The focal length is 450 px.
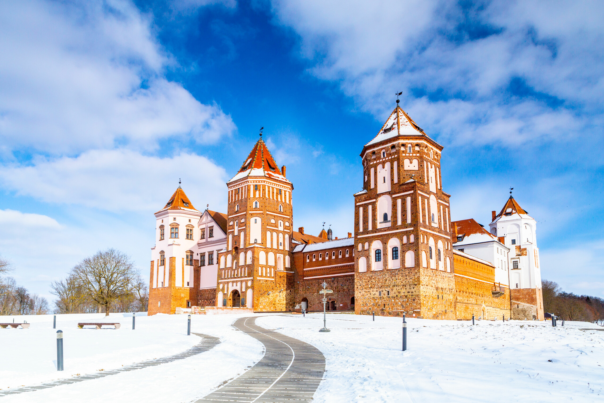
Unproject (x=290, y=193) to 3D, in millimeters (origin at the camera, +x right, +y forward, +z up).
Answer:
(-1476, 59906, 1119)

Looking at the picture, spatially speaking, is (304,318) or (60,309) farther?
(60,309)

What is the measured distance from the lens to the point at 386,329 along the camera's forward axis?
75.8 ft

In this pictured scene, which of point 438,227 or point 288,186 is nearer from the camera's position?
point 438,227

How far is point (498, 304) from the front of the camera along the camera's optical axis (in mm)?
60469

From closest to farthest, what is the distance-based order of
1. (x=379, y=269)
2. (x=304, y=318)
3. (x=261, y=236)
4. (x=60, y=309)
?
(x=304, y=318) < (x=379, y=269) < (x=261, y=236) < (x=60, y=309)

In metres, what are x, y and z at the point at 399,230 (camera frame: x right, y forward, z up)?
(9.07, 42.47, -2.73)

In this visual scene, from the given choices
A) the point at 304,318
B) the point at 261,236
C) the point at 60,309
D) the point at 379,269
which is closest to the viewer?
the point at 304,318

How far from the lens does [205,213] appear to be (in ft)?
205

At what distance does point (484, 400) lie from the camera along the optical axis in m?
7.43

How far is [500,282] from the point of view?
2482 inches

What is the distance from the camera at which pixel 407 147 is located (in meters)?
44.0

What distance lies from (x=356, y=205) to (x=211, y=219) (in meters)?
23.6

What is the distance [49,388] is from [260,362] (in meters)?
5.26

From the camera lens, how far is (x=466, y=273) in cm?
5131

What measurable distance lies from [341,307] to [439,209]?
15.7 metres

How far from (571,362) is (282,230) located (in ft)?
161

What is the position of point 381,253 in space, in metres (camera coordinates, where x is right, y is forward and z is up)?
(7.62, 43.75, -5.04)

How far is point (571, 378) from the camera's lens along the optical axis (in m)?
8.28

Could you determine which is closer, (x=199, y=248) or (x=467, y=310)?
(x=467, y=310)

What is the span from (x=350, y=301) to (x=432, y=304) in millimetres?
11601

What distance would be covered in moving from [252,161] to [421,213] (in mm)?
25752

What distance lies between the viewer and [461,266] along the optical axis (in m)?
50.5
